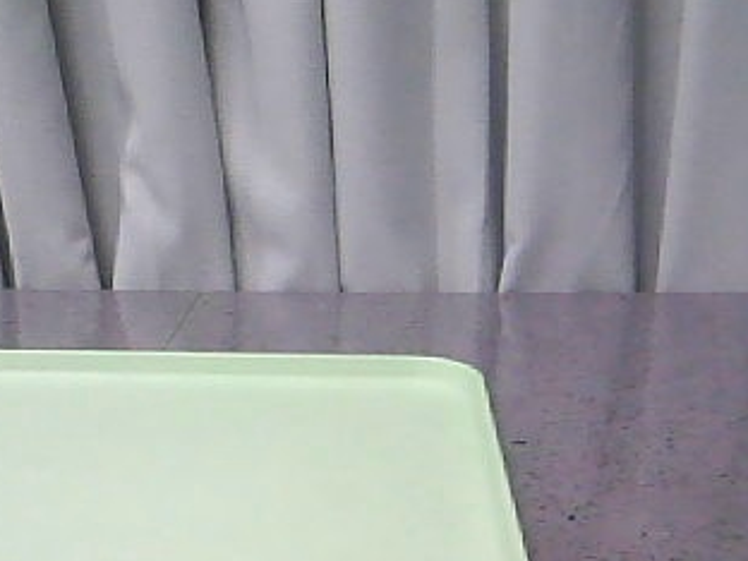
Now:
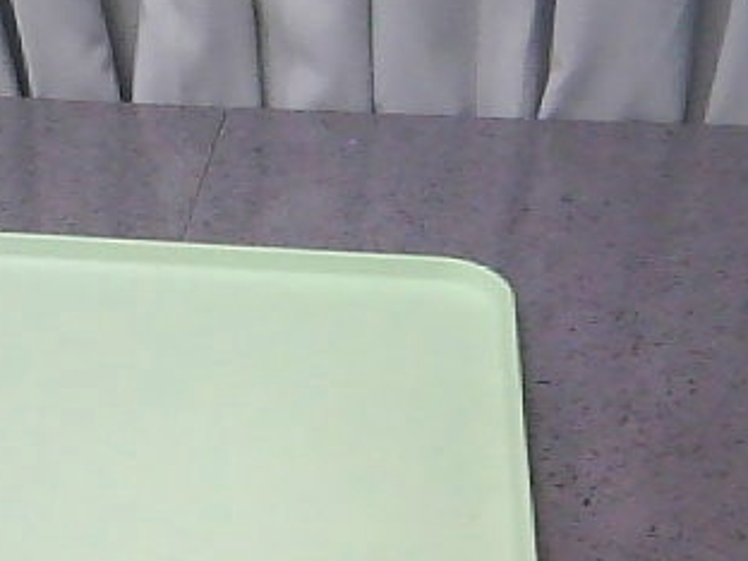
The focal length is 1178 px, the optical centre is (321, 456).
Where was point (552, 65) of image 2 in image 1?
[507, 240]
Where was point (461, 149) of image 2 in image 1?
[427, 309]
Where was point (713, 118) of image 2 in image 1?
[664, 286]
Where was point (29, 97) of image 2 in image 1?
[13, 287]
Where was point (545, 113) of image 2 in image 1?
[505, 286]
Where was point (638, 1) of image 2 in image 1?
[582, 177]
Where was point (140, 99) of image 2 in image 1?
[119, 286]
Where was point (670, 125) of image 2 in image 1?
[624, 293]
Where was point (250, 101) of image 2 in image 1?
[225, 286]
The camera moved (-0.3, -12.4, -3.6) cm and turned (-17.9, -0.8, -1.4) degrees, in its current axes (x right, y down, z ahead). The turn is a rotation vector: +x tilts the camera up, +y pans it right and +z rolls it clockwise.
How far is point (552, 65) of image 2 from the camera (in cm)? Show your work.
Match in image 1: (507, 240)
Lens distortion: small
With the camera's turn undone = (507, 240) rotated by (17.9, 0.8, 1.4) degrees = (557, -173)
Shift in y = -173 − 65 = -238 px
Pixels from centre = -173 − 456 = -629 px
Depth = (focal length × move down − pixels from centre × move ahead) / shift = (1178 × (-12.4) − (-629) × (-3.6)) / (-238) = (-14607.2 − 2264.4) / (-238) = -16871.6 / (-238) = 70.9 cm
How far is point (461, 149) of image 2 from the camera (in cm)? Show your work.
Match in image 1: (427, 309)
Lens distortion: small
With the camera's turn undone = (427, 309) rotated by (17.9, 0.8, 1.4) degrees = (463, -91)
Shift in y = -91 − 149 = -240 px
Pixels from centre = -91 − 456 = -547 px
Depth = (focal length × move down − pixels from centre × move ahead) / shift = (1178 × (-12.4) − (-547) × (-3.6)) / (-240) = (-14607.2 − 1969.2) / (-240) = -16576.4 / (-240) = 69.1 cm
